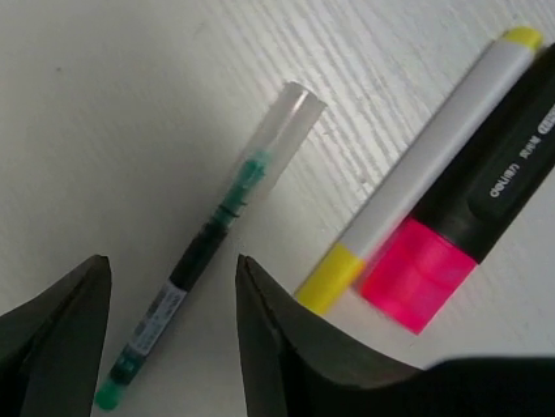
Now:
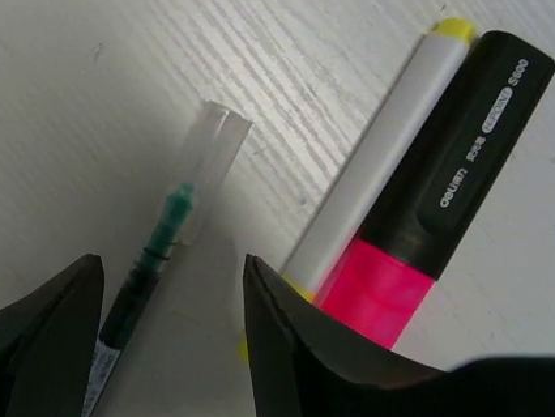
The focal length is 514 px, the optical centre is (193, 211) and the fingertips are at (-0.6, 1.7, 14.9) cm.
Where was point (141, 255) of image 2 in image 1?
[215, 210]
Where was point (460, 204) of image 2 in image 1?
[509, 196]
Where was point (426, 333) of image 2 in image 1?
[463, 313]
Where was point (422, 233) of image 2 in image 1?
[471, 218]
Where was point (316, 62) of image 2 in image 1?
[390, 56]
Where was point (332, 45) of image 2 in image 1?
[407, 42]
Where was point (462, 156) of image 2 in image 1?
[516, 152]
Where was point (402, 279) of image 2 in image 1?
[448, 258]
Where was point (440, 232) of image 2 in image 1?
[488, 219]
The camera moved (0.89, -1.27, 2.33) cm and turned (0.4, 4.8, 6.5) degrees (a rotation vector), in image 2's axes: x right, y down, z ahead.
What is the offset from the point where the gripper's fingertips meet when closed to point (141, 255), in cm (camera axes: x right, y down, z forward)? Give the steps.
Same point in image 1: (215, 210)
Lens distortion: small
With the camera's turn undone = (215, 210) rotated by (-0.4, -4.8, -6.5) degrees = (172, 214)
Shift in y = 214 − 255 = -41 px
Pixels from centre = 214 − 211 = 3 px
Depth = (focal length × move down − pixels from centre × move ahead) / shift = (514 × (-1.27) − 3 × 2.33) / (-41) = (-652.78 − 6.99) / (-41) = -659.77 / (-41) = 16.1 cm
Right of the camera = (x − centre x) × depth / focal length = (141 − 193) × 16.1 / 514 = -1.6 cm
Down from the camera = (y − centre y) × depth / focal length = (255 − 211) × 16.1 / 514 = 1.4 cm
Offset = (right, down, depth) − fingertips = (-1.6, 1.4, 16.1) − (-0.6, 1.7, 14.9) = (-1.0, -0.3, 1.2) cm
Between the fingers? maybe
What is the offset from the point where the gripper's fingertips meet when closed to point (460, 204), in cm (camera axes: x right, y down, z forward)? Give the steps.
Same point in image 1: (509, 196)
Lens distortion: small
With the camera's turn undone = (509, 196) rotated by (-0.4, -4.8, -6.5) degrees = (449, 169)
Shift in y = 169 − 204 = -35 px
Pixels from centre = 169 − 211 = -42 px
Depth = (focal length × move down − pixels from centre × move ahead) / shift = (514 × (-1.27) − (-42) × 2.33) / (-35) = (-652.78 − (-97.86)) / (-35) = -554.92 / (-35) = 15.9 cm
Right of the camera = (x − centre x) × depth / focal length = (460 − 193) × 15.9 / 514 = 8.3 cm
Down from the camera = (y − centre y) × depth / focal length = (204 − 211) × 15.9 / 514 = -0.2 cm
Offset = (right, down, depth) − fingertips = (8.3, -0.2, 15.9) − (-0.6, 1.7, 14.9) = (8.9, -1.9, 1.0) cm
Between the fingers? no
